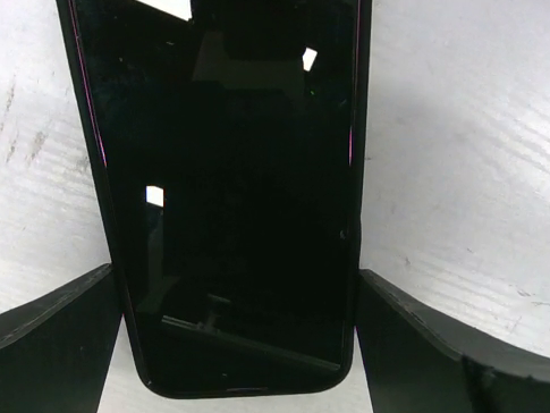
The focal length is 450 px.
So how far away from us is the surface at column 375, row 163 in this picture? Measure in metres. About 0.137 metres.
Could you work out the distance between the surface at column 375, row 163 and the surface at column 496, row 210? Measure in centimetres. About 4.2 centimetres.
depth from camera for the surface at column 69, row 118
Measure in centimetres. About 12.8 centimetres.
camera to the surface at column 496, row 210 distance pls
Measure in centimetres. About 14.4 centimetres.
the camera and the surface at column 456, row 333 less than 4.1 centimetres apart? No.
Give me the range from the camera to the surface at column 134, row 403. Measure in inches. About 6.7 inches.
